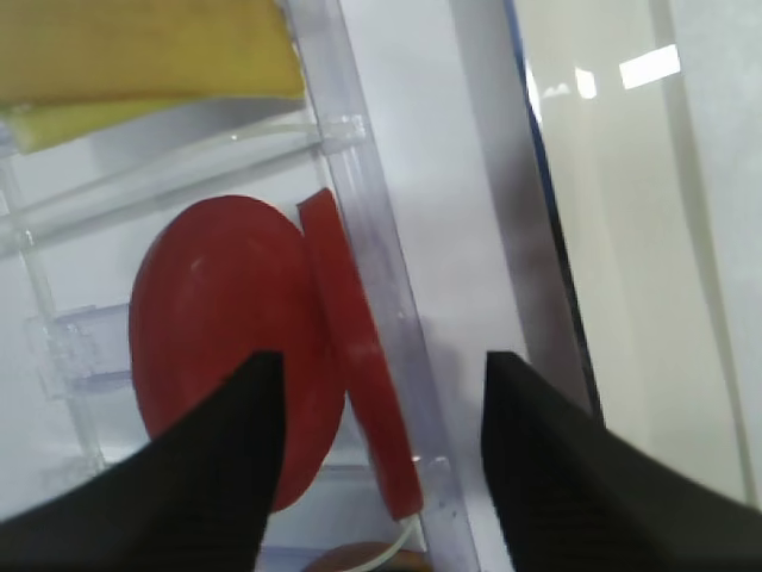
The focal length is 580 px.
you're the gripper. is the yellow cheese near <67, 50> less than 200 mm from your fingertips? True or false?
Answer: true
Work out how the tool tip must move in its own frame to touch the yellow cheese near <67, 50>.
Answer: left 71 mm, then up 66 mm, then forward 38 mm
